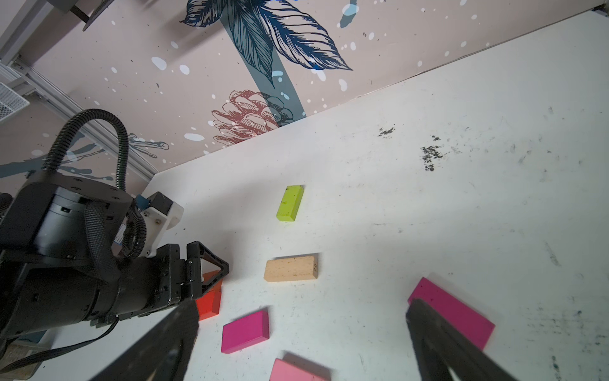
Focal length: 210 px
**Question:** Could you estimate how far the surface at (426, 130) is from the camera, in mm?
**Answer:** 346 mm.

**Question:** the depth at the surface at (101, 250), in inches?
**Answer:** 7.4 in.

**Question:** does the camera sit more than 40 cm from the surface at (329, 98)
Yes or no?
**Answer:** Yes.

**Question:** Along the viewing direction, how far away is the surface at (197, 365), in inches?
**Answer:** 11.1 in.

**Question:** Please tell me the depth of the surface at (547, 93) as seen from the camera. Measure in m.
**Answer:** 0.293 m.

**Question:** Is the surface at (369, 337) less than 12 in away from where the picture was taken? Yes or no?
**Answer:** Yes.

